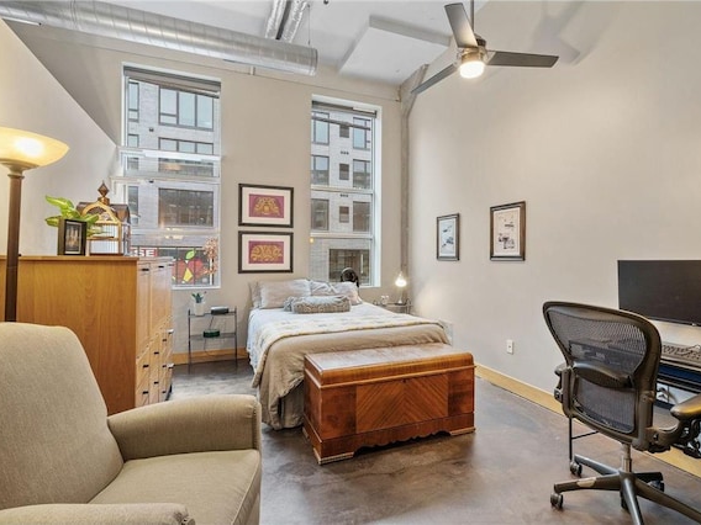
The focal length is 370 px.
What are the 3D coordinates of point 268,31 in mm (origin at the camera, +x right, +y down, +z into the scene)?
(-918, -2608, 4211)

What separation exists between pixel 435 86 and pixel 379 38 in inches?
37.8

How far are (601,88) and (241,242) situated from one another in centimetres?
410

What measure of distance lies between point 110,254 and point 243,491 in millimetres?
1643

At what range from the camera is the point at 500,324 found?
12.4ft

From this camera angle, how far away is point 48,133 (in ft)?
8.65

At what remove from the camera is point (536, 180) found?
11.0 ft

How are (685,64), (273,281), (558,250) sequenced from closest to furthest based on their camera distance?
(685,64)
(558,250)
(273,281)

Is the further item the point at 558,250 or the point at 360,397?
the point at 558,250

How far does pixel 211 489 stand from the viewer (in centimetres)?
127

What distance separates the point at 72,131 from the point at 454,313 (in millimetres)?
4143

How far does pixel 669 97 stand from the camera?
236cm

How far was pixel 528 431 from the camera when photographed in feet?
8.95

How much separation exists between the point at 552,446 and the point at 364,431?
1313 mm

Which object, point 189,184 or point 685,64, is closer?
point 685,64

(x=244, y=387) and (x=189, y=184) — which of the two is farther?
(x=189, y=184)

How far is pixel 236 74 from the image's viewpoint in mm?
4784

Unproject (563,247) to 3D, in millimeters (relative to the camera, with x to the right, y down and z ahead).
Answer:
(1828, -132, 3112)

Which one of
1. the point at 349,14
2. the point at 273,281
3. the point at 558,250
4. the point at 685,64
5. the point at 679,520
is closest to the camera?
the point at 679,520

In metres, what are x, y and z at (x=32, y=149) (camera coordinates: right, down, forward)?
(-1.45, -0.52, 1.75)

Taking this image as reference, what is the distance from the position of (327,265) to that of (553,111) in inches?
133

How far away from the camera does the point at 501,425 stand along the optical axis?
284 cm

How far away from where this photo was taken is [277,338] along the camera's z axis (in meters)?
2.84
